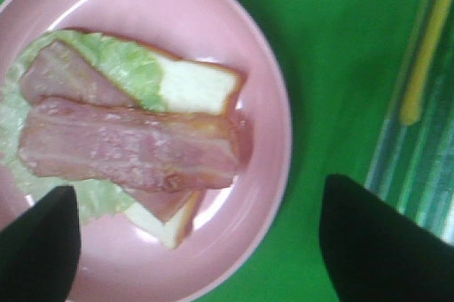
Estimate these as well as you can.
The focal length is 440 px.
### To move the bacon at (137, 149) farther from the frame's centre, would a right or left pan of the camera help?
right

### Reading the photo left to right like a line of English text, do you come to the bacon after or before the photo's centre?
before

